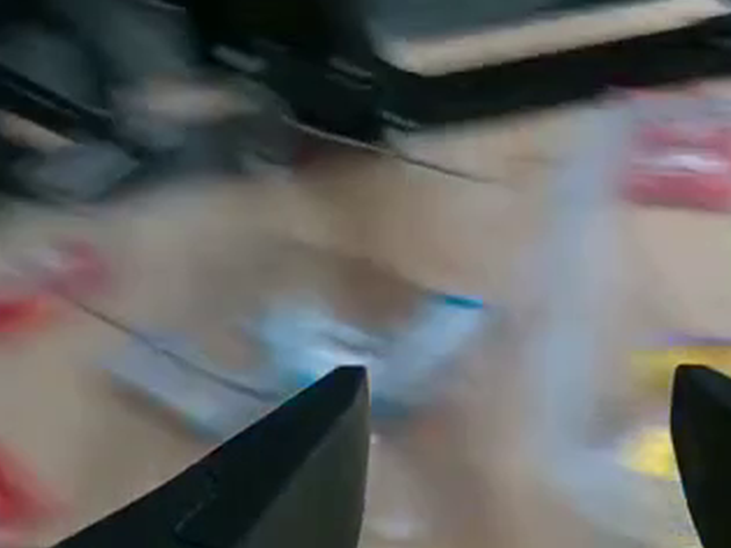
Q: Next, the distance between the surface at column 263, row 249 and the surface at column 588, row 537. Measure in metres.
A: 0.289
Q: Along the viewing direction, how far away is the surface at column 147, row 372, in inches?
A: 17.3
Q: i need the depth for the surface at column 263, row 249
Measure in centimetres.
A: 51.2
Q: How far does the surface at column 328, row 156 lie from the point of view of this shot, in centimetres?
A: 59.6
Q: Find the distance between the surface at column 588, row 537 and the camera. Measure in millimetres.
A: 309
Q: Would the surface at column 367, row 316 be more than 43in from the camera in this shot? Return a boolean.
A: False
